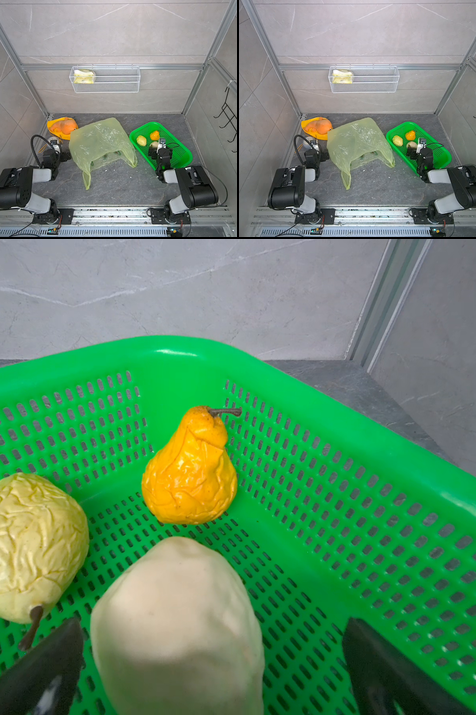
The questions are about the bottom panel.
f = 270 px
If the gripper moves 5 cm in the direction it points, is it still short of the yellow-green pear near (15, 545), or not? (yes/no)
no

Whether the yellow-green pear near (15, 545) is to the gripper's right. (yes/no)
no

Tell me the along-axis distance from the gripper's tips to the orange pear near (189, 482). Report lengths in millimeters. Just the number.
88

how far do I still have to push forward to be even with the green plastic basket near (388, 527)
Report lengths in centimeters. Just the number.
5.3

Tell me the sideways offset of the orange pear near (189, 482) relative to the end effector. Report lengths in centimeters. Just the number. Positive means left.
2.0

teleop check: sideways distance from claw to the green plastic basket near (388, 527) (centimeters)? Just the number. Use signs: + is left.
-8.8

